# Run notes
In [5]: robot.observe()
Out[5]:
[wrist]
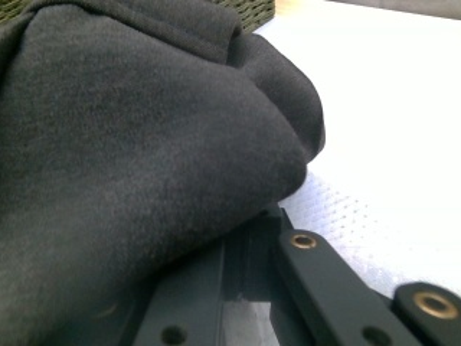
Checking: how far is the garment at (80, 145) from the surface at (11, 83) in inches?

Around 0.8 inches.

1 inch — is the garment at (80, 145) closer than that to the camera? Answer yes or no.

No.

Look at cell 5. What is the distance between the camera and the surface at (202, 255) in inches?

2.7 inches from the camera.

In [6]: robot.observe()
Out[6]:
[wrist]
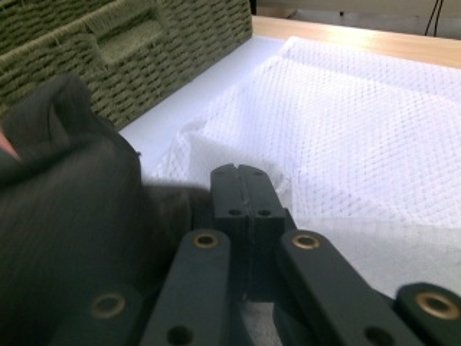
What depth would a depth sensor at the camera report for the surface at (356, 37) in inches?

16.8 inches from the camera.

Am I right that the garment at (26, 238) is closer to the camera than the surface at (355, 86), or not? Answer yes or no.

Yes.

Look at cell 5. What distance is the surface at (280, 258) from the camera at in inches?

Roughly 2.9 inches from the viewpoint.

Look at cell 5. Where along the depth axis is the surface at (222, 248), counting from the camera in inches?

The surface at (222, 248) sits about 2.8 inches away.

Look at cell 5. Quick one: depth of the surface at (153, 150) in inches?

2.5 inches.

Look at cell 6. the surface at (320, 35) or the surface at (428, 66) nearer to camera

The closer one is the surface at (428, 66).

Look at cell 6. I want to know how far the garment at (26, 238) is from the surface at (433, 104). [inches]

About 12.9 inches.

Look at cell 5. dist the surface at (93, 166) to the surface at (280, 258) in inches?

Somewhere around 1.8 inches.

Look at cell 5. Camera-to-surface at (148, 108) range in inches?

2.6 inches or so.

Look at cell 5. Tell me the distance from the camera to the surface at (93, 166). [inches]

2.4 inches.

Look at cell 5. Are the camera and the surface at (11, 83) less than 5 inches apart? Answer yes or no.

Yes.

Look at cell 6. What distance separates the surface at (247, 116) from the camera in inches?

Roughly 12.9 inches from the viewpoint.

